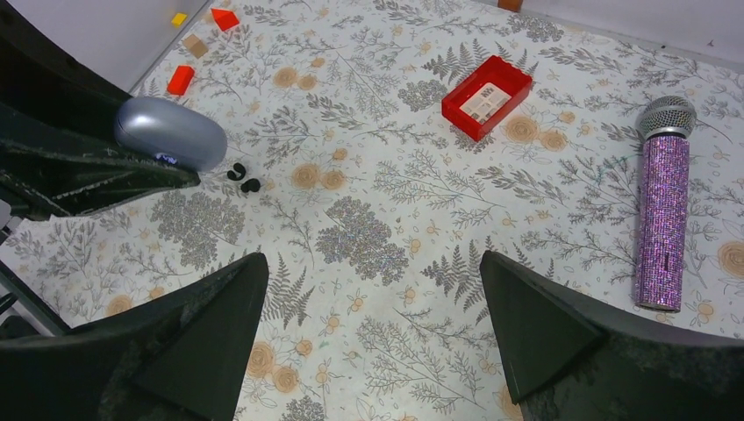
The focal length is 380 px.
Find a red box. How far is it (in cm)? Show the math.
Position in the image: (497, 74)
Edge pixels: (455, 124), (517, 68)
Size in pixels = √((517 − 455)² + (124 − 68)²) = 84 px
Actual size ≈ 10.6 cm
Distance from the camera = focal length × actual size ÷ size in pixels = 380 × 10.6 ÷ 84 = 48.0 cm
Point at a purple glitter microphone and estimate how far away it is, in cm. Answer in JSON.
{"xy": [668, 118], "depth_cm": 40.5}
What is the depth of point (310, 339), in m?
0.44
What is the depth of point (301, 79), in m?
0.58
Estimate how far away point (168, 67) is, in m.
0.65
